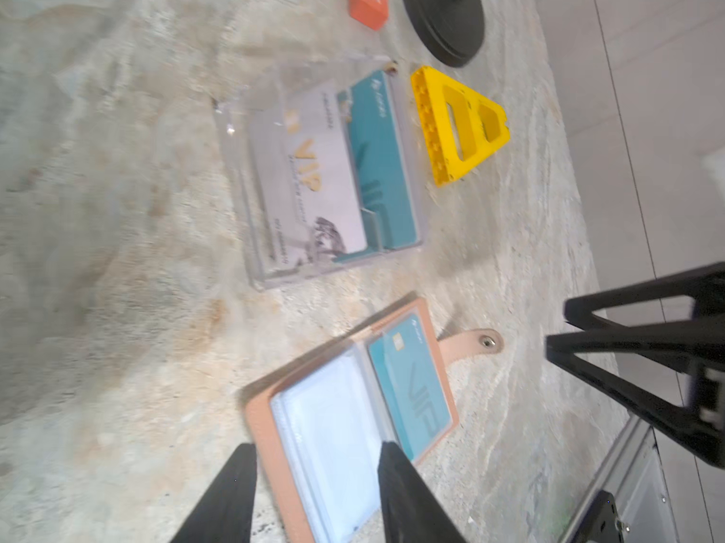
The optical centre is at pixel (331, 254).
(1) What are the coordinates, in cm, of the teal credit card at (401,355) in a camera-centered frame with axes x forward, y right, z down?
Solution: [23.9, 6.3, 5.8]
